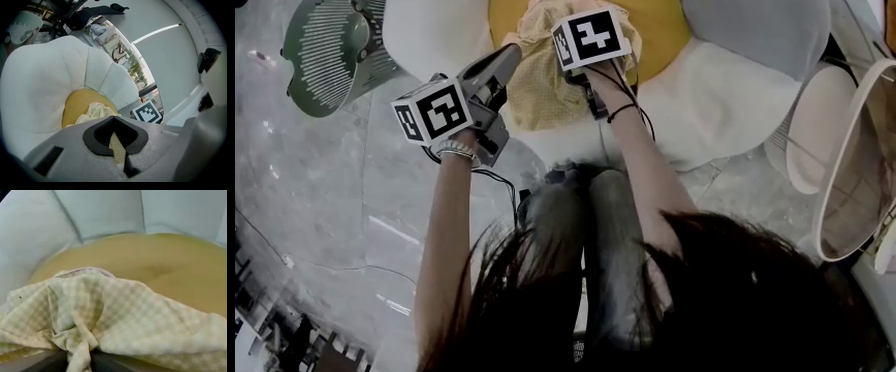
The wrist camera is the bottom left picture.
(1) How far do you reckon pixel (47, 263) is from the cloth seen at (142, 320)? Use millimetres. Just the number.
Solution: 176
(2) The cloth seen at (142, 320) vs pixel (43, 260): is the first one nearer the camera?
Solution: Yes
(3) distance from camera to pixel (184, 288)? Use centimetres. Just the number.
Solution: 13.6
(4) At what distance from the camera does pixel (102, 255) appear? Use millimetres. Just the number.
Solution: 189
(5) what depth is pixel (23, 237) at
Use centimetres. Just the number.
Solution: 18.7
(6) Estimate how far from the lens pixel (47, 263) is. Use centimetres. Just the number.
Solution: 19.7
